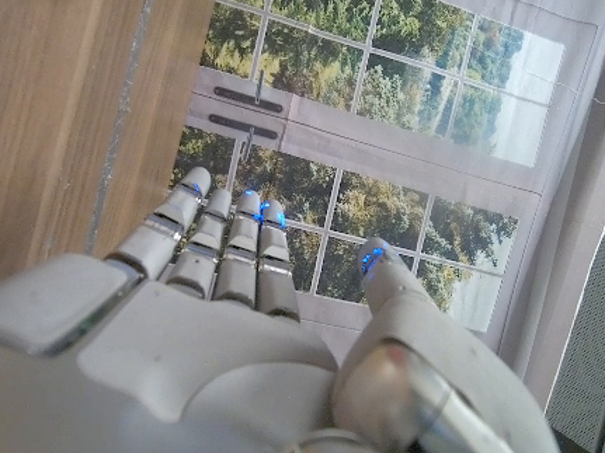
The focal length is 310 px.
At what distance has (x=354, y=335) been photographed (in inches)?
25.15

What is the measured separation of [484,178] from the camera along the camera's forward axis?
0.668m

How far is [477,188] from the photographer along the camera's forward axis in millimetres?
667

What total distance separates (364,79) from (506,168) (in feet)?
1.112

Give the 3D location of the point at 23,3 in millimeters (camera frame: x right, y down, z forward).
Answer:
(-142, -105, 150)

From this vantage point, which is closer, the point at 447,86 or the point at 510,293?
the point at 447,86

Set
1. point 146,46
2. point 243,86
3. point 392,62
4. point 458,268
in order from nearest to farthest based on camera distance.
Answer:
point 146,46, point 243,86, point 392,62, point 458,268

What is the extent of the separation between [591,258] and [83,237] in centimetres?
91.3

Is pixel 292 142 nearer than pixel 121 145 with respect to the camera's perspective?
No

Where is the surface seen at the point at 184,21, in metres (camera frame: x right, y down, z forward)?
(-0.158, -0.251, 0.408)

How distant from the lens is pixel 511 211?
26.91 inches

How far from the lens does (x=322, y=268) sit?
0.614 m

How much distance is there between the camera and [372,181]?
624 mm

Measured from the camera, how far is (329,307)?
622 mm

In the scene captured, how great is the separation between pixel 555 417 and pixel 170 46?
5.617 feet

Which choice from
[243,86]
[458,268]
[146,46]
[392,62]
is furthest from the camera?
[458,268]

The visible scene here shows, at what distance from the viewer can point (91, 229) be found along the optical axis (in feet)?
0.949

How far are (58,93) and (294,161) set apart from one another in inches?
16.60

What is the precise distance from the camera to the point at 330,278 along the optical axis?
0.619 m

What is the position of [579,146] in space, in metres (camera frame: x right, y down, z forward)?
(0.568, -0.153, 0.696)

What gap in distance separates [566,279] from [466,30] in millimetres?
515

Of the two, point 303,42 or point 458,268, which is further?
point 458,268

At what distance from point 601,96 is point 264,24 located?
2.269 feet
